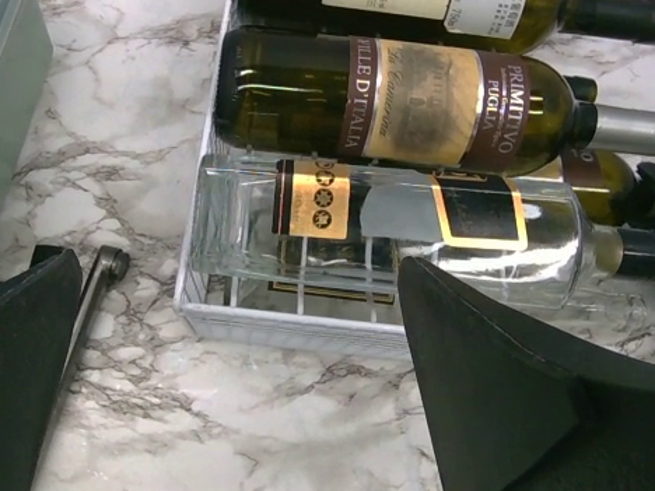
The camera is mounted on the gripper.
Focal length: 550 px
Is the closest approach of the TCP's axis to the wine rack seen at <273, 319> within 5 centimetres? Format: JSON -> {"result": false}
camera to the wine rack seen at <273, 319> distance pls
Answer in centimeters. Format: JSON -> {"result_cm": 28.1}
